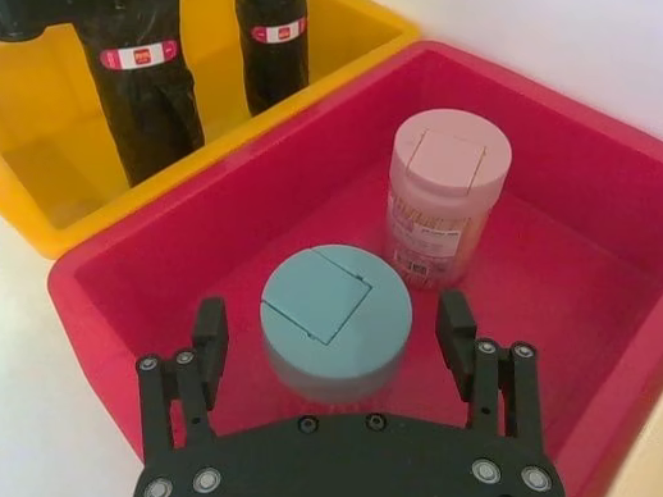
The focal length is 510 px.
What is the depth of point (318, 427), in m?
0.110
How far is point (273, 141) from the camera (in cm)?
23.5
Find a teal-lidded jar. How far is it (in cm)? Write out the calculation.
Pixel: (329, 305)
Endpoints: (260, 315), (411, 315)
Apparent size = 411 - 260 = 151 px
True size ≈ 4.7 cm
Depth = focal length × true size / apparent size = 510 × 4.7 / 151 = 15.9 cm
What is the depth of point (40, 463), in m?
0.215
